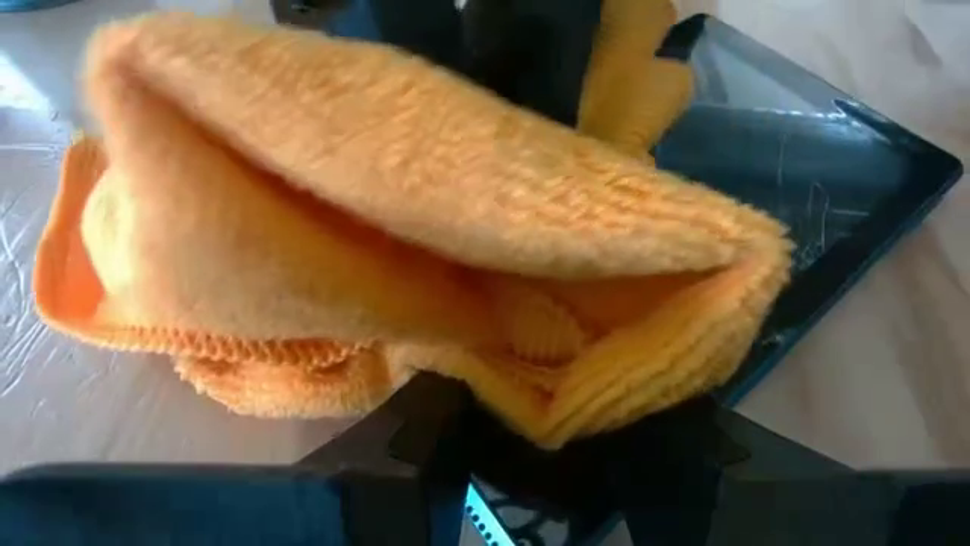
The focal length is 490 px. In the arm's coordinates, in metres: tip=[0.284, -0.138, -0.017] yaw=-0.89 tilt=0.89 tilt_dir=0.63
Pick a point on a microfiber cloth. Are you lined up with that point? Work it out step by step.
Microfiber cloth: pixel (335, 228)
Spot straight below the gripper: (534, 362)
Gap right in the picture ≈ -0.037 m
Gap up in the picture ≈ 0.010 m
Picture right, in the arm's axes = (cos(yaw), sin(yaw)) = (cos(-0.89), sin(-0.89)) = (0.629, -0.777)
Picture up, in the arm's axes = (-sin(yaw), cos(yaw)) = (0.777, 0.629)
Move = gap right × picture right + gap up × picture up = -0.037 × (0.629, -0.777) + 0.010 × (0.777, 0.629) = (-0.016, 0.035) m
Target = tip + move = (0.284, -0.138) + (-0.016, 0.035) = (0.268, -0.103) m
Distance to move = √((-0.016)² + 0.035²) = 0.038 m
Lined up (within 0.02 m)? 0.038 ≥ 0.02, so no
